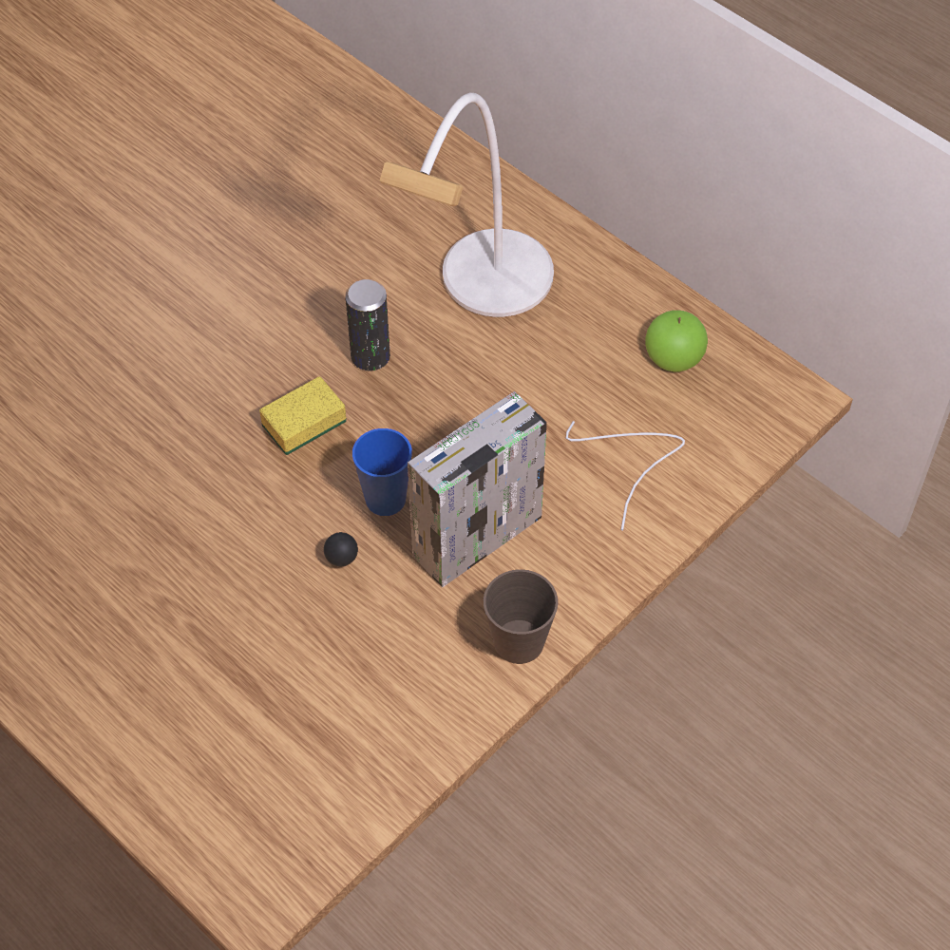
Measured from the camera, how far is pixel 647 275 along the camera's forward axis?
2.49 meters

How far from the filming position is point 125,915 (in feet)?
8.85

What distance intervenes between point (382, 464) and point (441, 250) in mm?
402

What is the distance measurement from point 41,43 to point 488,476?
3.829ft

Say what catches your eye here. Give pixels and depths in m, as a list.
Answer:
- can (368, 325): 2.311 m
- sponge (303, 415): 2.310 m

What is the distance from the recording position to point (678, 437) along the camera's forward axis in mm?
2331

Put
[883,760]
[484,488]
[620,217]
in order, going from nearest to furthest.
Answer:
[484,488]
[883,760]
[620,217]

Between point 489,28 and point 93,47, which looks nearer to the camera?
point 93,47

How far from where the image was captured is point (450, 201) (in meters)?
2.02

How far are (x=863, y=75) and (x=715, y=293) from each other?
96.4 cm

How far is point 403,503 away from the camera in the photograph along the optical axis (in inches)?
89.17

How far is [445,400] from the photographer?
236.8cm

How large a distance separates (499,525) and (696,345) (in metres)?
0.38

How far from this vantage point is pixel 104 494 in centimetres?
228.4

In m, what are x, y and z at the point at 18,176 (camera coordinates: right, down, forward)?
(-0.663, -0.434, 2.598)

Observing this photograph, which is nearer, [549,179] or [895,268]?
[895,268]

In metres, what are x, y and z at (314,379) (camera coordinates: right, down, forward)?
(-0.210, -0.125, 2.343)

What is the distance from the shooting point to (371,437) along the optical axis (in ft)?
7.28
